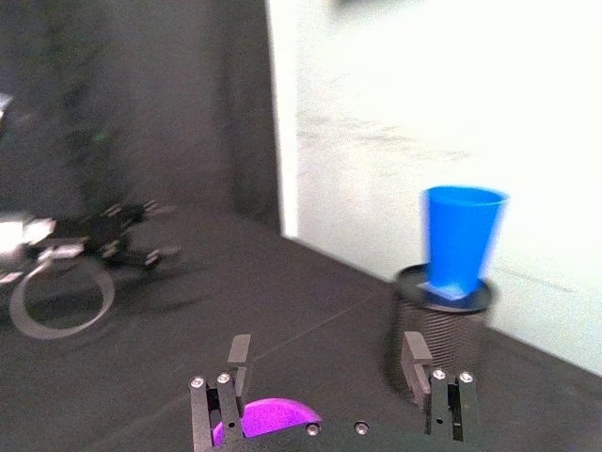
depth of pixel [146, 312]: 46 centimeters
pixel [146, 40] camera distance: 77 centimeters
measured depth of pixel [458, 190]: 33 centimeters
